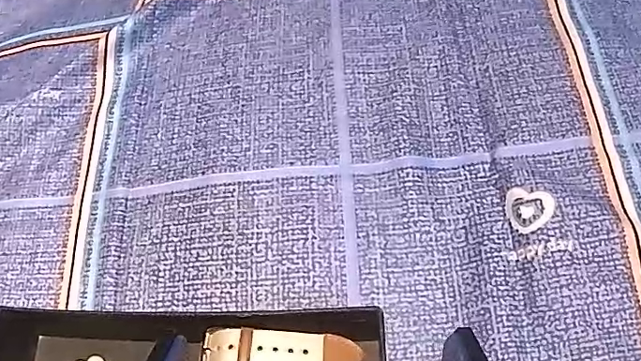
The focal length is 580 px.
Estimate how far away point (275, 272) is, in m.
0.30
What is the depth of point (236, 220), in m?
0.32
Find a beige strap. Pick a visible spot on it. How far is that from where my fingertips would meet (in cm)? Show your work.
Where the fingertips would meet: at (316, 350), depth ≈ 12.9 cm
Beige strap: at (245, 348), depth ≈ 22.2 cm
Forward = object depth - fingertip depth = 22.2 - 12.9 = 9.3 cm
Right of the fingertips ≈ -2.8 cm
Down from the fingertips ≈ 2.6 cm
Straight-line distance = √(forward² + right² + down²) = √(9.3² + (-2.8)² + 2.6²) = 10.1 cm
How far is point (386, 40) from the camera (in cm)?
36.2
